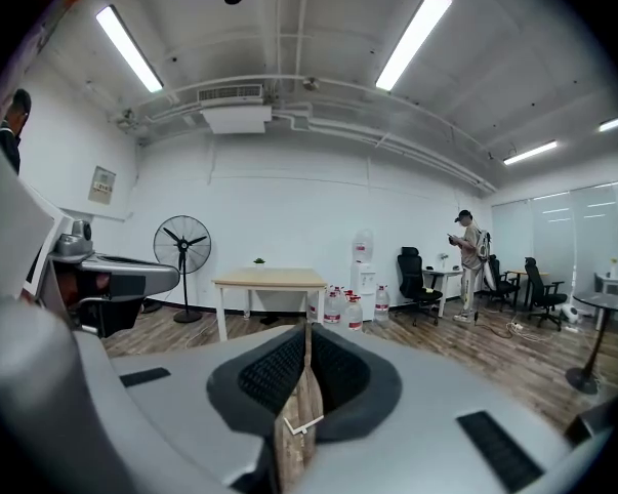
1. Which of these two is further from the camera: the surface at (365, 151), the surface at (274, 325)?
The surface at (365, 151)
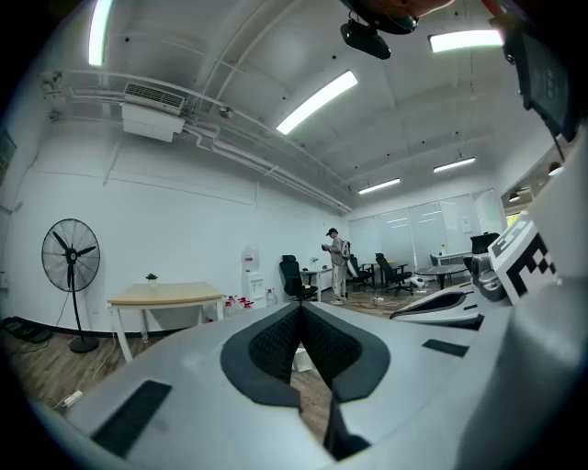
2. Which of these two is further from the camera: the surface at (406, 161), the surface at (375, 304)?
The surface at (406, 161)
